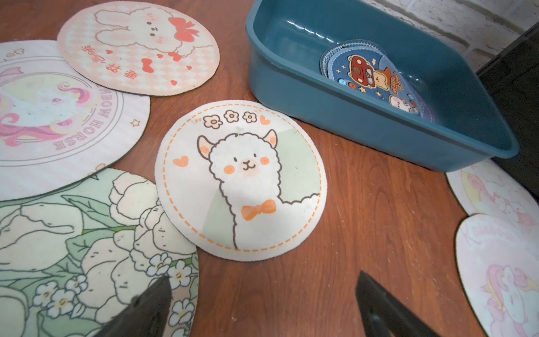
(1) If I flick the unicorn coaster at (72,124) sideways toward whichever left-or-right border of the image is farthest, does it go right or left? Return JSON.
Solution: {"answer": "right"}
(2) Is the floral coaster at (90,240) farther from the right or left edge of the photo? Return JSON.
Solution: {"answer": "right"}
